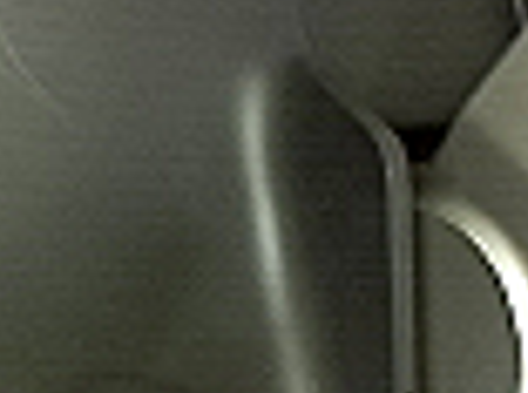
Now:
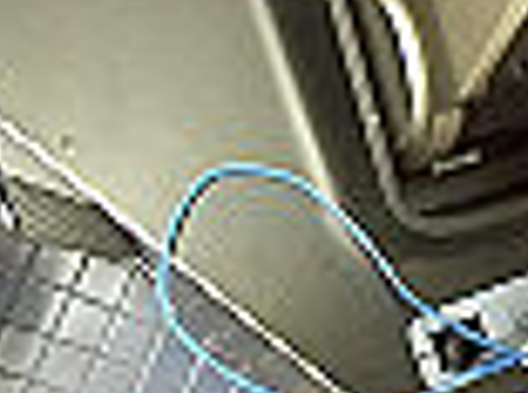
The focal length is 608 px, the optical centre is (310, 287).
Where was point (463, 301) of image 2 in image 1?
out of view
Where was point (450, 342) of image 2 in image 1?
out of view
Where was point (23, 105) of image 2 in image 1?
out of view
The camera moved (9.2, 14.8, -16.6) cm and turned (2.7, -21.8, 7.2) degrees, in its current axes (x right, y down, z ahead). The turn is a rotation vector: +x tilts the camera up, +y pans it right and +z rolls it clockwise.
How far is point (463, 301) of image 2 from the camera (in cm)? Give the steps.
Match in image 1: out of view, so can't triangulate
Estimated depth: about 41.3 cm
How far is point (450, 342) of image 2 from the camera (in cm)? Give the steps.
Match in image 1: out of view, so can't triangulate
Estimated depth: about 40.6 cm
